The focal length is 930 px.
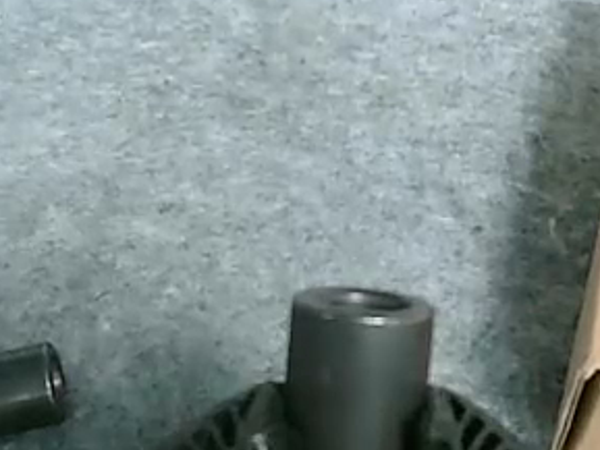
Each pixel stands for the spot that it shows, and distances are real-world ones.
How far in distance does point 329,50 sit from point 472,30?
0.047 m

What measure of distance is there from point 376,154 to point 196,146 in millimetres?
49

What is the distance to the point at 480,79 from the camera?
0.277 meters

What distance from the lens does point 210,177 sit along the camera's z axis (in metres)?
0.252

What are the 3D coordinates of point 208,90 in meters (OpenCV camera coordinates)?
(-0.026, -0.039, 0.275)

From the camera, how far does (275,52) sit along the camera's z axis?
0.936 feet

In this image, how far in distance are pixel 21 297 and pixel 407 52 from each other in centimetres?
13.3

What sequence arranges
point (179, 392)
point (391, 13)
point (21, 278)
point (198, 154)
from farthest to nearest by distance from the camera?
point (391, 13) → point (198, 154) → point (21, 278) → point (179, 392)

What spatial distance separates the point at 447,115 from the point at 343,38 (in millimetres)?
45

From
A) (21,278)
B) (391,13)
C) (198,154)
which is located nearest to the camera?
(21,278)

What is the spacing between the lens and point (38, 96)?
27.4cm

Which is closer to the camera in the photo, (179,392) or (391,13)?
(179,392)

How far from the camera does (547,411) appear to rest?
8.01 inches

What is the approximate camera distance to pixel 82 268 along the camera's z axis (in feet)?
0.765

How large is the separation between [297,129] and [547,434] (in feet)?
0.363

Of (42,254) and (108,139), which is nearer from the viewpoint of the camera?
(42,254)

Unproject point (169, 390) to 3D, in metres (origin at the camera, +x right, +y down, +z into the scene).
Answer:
(-0.029, 0.037, 0.210)

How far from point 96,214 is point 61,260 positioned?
1.6 centimetres

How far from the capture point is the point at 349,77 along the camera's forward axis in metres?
0.278

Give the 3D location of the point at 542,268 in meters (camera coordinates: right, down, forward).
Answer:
(0.061, 0.011, 0.230)

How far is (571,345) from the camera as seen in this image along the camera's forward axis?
21.5 centimetres

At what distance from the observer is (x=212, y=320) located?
0.729 feet
